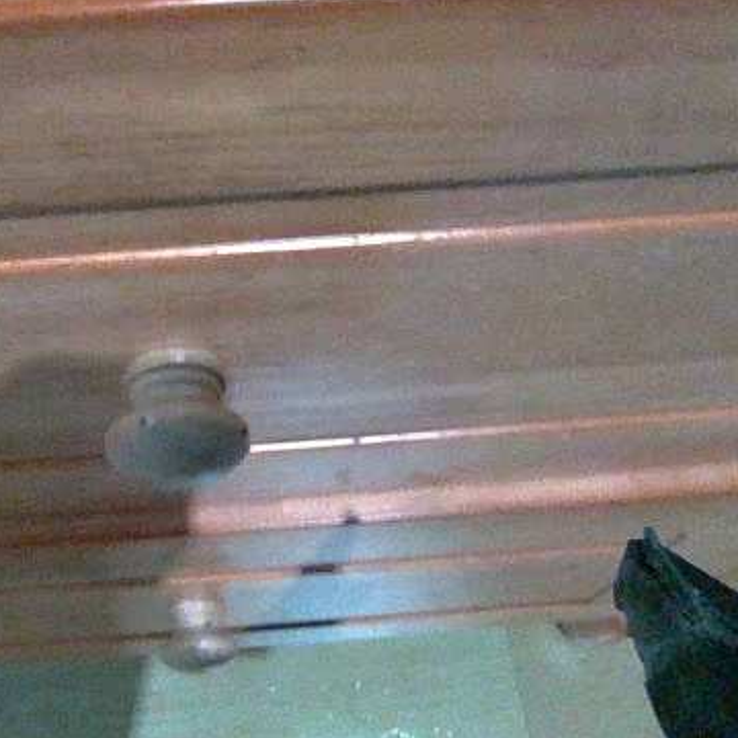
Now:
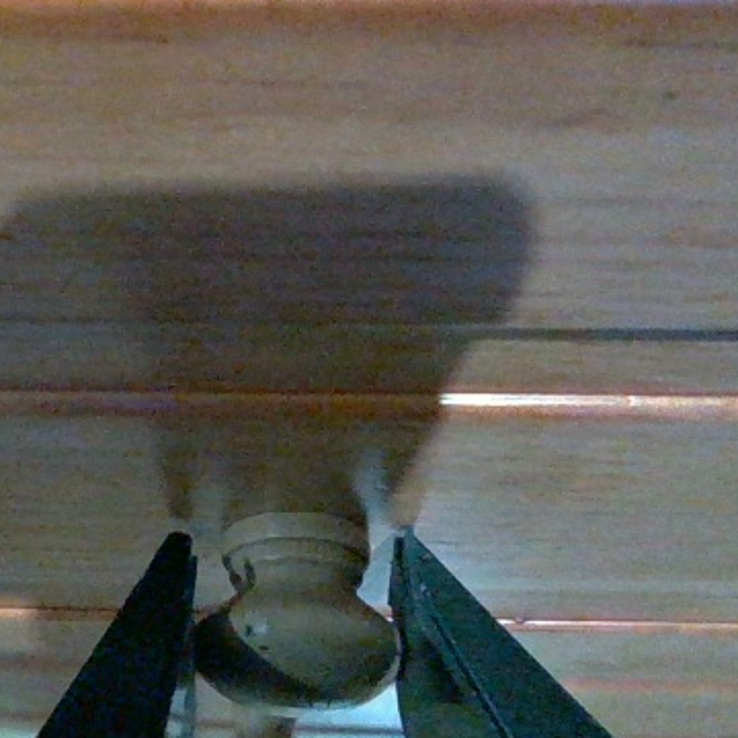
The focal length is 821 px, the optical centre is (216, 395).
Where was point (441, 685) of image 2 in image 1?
on the gripper
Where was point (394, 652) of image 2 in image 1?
on the gripper
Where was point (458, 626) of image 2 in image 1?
on the gripper
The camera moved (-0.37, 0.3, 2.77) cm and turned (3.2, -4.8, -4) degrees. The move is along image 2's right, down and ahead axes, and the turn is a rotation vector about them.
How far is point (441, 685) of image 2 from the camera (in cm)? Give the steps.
Match in image 1: it moves with the camera, so can't triangulate
Depth ≈ 8.0 cm
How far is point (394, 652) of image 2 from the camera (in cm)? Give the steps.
Match in image 1: it moves with the camera, so can't triangulate
Depth ≈ 8.8 cm
